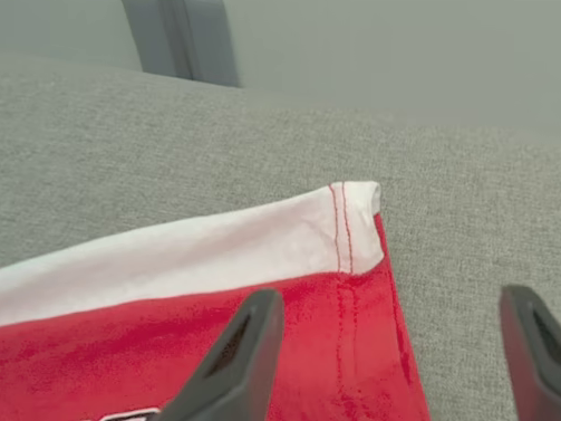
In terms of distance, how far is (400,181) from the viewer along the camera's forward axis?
24.5 cm

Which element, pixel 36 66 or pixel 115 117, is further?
pixel 36 66

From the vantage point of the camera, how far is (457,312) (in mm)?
194

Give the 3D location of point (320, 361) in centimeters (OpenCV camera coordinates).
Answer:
(1.3, 5.0, 17.9)

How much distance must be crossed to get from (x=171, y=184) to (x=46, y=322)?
0.259 feet

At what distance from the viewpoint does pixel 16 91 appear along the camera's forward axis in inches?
11.84

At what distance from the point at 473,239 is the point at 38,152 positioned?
19.3 centimetres

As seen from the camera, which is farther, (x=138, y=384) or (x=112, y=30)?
(x=112, y=30)

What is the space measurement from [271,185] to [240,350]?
0.157m

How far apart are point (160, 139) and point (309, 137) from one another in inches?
2.70

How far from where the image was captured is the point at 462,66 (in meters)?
0.563

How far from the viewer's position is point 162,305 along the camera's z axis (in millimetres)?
194

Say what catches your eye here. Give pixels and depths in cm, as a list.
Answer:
- hem (313, 237): 21.0 cm

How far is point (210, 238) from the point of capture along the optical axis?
205 millimetres

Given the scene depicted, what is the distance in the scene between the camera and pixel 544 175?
24.7 centimetres

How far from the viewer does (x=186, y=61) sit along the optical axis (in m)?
0.649

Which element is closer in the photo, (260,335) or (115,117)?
(260,335)

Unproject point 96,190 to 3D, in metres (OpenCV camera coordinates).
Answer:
(-0.075, -0.007, 0.244)
